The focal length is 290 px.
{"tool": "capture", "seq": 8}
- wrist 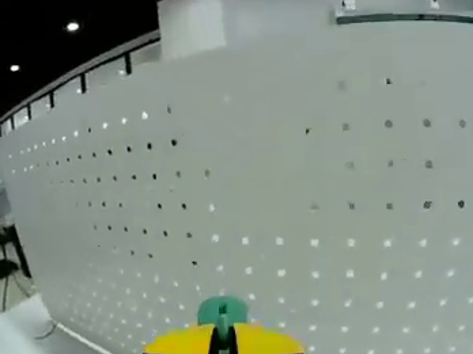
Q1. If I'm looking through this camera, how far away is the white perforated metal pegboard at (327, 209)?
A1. Maybe 186 mm.

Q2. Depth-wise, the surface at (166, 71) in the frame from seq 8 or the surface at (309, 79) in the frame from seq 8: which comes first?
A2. The surface at (309, 79) in the frame from seq 8 is closer to the camera.

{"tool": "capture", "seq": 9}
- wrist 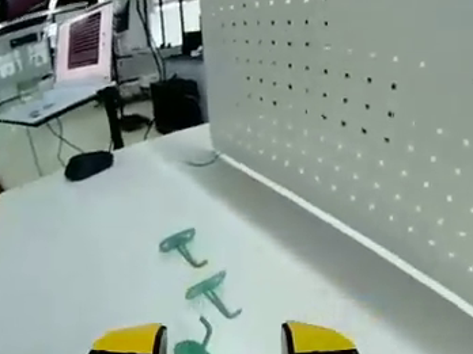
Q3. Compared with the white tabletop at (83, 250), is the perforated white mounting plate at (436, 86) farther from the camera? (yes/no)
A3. No

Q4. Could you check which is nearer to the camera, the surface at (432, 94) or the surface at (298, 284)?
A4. The surface at (432, 94), I think.

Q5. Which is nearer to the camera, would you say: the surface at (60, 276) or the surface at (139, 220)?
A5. The surface at (60, 276) sits closer.

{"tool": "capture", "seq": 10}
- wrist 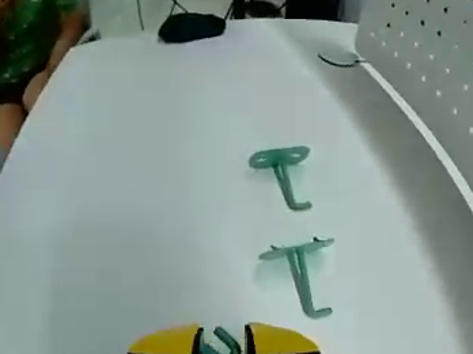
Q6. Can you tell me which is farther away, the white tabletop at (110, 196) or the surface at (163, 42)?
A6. The surface at (163, 42) lies farther out.

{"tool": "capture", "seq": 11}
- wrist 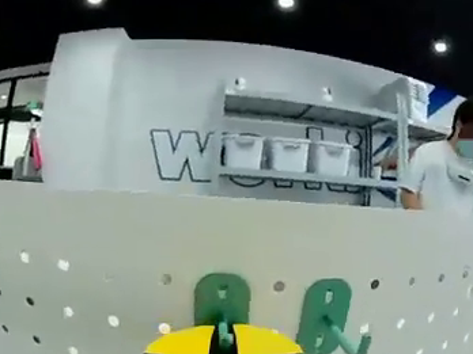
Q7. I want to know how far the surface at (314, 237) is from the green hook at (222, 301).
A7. I'd say 51 mm.

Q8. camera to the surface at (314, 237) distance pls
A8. The depth is 126 mm.

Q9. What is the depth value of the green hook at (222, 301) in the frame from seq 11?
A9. The camera is 121 mm from the green hook at (222, 301) in the frame from seq 11.

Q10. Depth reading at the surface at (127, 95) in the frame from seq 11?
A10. That's 2531 mm.

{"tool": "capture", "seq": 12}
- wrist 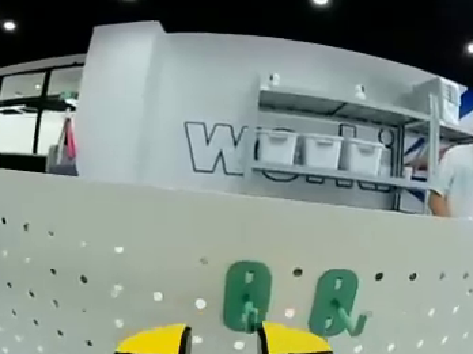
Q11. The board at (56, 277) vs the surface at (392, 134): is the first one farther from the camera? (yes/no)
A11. No

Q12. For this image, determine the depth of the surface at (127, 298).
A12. Roughly 156 mm.

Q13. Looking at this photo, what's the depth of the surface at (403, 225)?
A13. Roughly 149 mm.

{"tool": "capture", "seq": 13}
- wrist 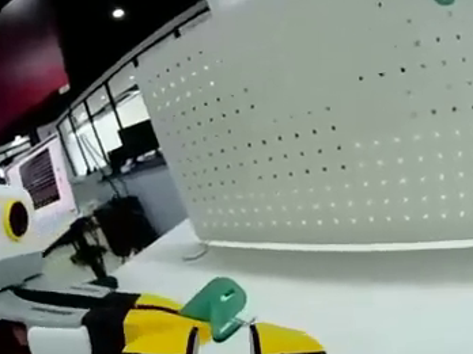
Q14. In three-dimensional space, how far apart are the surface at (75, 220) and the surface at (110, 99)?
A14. I get 5213 mm.

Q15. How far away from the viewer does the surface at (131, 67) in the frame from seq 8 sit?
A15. Approximately 3726 mm.

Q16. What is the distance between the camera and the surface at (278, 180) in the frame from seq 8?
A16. The camera is 196 mm from the surface at (278, 180) in the frame from seq 8.

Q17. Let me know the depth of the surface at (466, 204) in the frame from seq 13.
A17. It's about 270 mm away.

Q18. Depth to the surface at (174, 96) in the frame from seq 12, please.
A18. 2634 mm, roughly.

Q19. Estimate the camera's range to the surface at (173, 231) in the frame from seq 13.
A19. It's about 702 mm away.

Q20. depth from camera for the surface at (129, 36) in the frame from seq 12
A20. Estimated at 2422 mm.

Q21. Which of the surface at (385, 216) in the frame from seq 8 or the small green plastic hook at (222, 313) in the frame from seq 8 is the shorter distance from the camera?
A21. The small green plastic hook at (222, 313) in the frame from seq 8, it seems.

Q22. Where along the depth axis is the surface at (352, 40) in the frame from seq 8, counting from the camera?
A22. 156 mm.

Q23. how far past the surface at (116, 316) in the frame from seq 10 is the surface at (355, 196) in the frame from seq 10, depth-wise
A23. 59 mm, approximately.

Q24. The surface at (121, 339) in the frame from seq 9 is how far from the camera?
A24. Around 79 mm.

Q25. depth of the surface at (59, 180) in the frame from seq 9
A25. Looks like 467 mm.

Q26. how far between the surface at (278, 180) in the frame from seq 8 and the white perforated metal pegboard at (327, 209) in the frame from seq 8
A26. Around 40 mm.

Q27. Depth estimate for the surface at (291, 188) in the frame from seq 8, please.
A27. Close to 194 mm.

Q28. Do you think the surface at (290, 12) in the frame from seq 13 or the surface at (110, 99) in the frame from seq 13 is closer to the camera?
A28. Pretty sure it's the surface at (290, 12) in the frame from seq 13.

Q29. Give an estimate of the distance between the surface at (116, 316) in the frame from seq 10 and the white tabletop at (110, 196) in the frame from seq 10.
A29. Roughly 91 mm in a straight line.

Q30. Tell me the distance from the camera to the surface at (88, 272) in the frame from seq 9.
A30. 275 mm.

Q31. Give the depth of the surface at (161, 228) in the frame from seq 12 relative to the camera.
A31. Roughly 155 mm.

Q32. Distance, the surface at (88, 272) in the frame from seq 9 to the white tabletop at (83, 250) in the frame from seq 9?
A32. Straight line: 41 mm.

